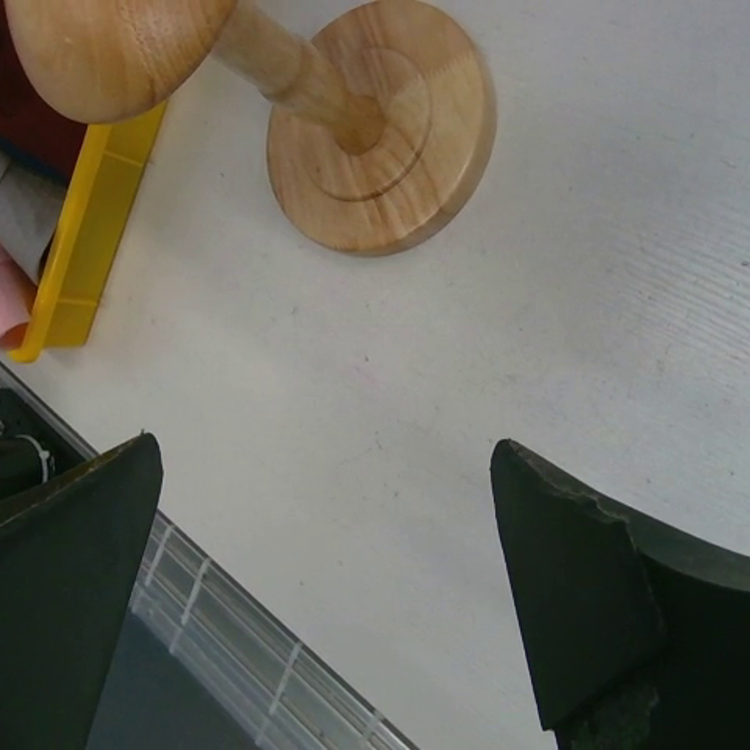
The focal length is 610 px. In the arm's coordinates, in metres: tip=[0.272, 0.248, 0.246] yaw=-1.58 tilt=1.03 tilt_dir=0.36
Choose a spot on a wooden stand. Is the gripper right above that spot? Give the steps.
Wooden stand: at (383, 121)
Going straight down, the gripper lands at: (546, 427)
Error right in the image ≈ -0.086 m
Error up in the image ≈ 0.180 m
Image right, in the arm's axes = (cos(yaw), sin(yaw)) = (cos(-1.58), sin(-1.58)) = (-0.009, -1.000)
Image up, in the arm's axes = (-sin(yaw), cos(yaw)) = (1.000, -0.009)
Move = error right × image right + error up × image up = -0.086 × (-0.009, -1.000) + 0.180 × (1.000, -0.009) = (0.181, 0.084) m
Goal = tip + move = (0.272, 0.248) + (0.181, 0.084) = (0.453, 0.332) m
Distance to move = √(0.181² + 0.084²) = 0.200 m
Lined up (within 0.02 m)? 0.200 ≥ 0.02, so no
